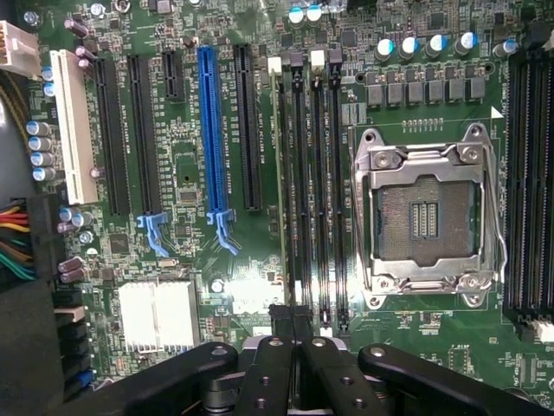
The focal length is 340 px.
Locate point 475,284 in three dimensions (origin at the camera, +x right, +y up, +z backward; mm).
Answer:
(111, -41, -189)

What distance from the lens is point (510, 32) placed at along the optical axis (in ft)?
0.577

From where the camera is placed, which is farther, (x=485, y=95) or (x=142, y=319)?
(x=142, y=319)

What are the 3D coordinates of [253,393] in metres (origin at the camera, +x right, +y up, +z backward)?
(-0.005, -0.042, -0.078)

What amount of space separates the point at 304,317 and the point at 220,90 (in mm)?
133

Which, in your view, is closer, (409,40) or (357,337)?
(409,40)

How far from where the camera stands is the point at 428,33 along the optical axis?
0.180 meters

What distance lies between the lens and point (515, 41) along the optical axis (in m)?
0.176

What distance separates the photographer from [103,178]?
0.207m

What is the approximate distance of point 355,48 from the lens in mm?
185

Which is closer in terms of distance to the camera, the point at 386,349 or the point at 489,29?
the point at 386,349

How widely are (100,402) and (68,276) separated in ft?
0.528

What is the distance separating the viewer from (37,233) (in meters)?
0.195

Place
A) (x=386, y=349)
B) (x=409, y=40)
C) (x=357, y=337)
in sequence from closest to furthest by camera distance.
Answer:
(x=386, y=349) < (x=409, y=40) < (x=357, y=337)

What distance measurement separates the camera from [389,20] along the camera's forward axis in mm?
181

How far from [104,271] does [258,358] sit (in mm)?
157

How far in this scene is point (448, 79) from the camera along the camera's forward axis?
181 mm

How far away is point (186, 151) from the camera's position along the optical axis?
0.661 ft

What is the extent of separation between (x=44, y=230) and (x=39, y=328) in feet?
0.180

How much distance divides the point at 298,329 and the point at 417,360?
47mm

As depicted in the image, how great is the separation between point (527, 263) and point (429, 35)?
0.442 ft

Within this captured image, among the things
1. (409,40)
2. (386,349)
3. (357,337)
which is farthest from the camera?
(357,337)

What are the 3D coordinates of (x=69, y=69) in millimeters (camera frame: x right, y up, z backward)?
(-116, 80, -189)
